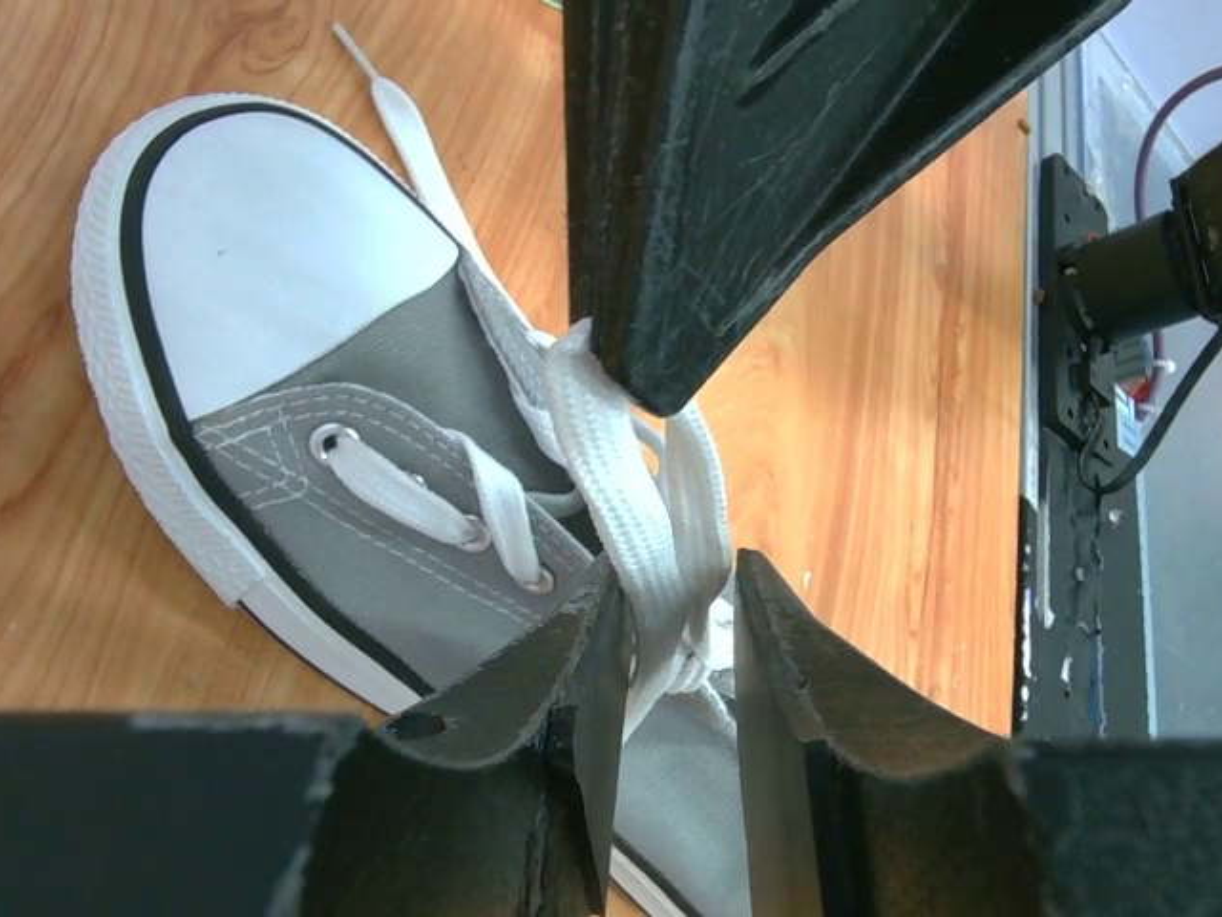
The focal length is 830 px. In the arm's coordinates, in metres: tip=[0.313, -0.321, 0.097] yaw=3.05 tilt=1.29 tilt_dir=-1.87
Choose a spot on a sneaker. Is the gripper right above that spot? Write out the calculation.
Sneaker: pixel (380, 447)
Spot straight below the gripper: (482, 618)
Error right in the picture ≈ -0.044 m
Error up in the picture ≈ 0.024 m
Picture right, in the arm's axes = (cos(yaw), sin(yaw)) = (cos(3.05), sin(3.05)) = (-0.996, 0.091)
Picture up, in the arm's axes = (-sin(yaw), cos(yaw)) = (-0.091, -0.996)
Move = error right × picture right + error up × picture up = -0.044 × (-0.996, 0.091) + 0.024 × (-0.091, -0.996) = (0.042, -0.028) m
Goal = tip + move = (0.313, -0.321) + (0.042, -0.028) = (0.355, -0.349) m
Length of the move = √(0.042² + (-0.028)²) = 0.050 m
Lined up (within 0.02 m)? 0.050 ≥ 0.02, so no
